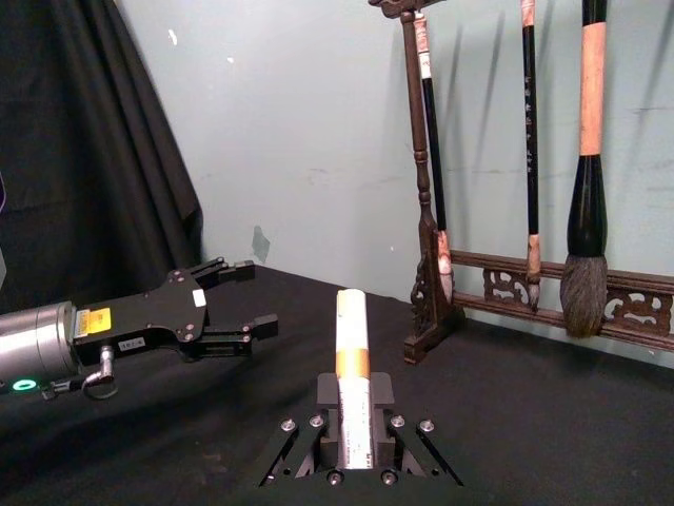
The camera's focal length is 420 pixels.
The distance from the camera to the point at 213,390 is 440mm.
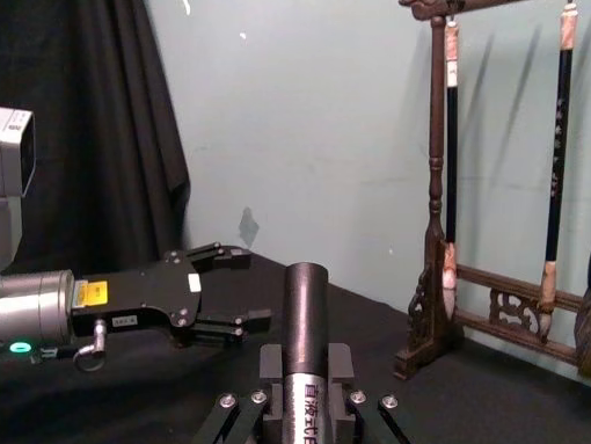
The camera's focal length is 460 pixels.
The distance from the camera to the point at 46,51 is 844mm.
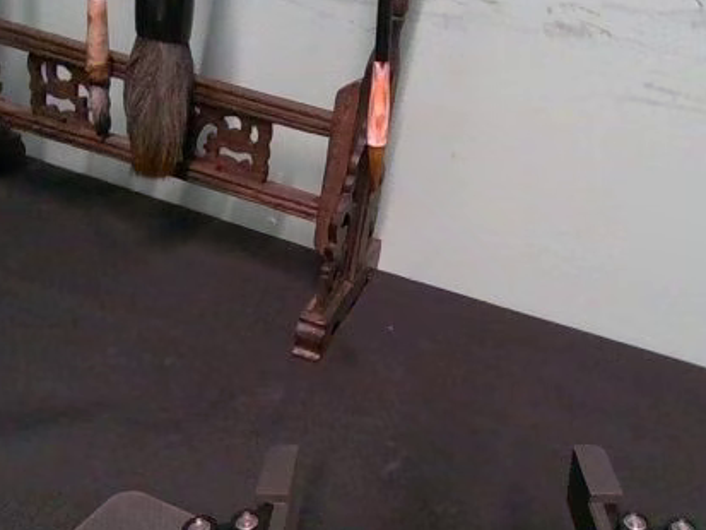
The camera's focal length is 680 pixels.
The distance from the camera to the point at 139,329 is 329mm.
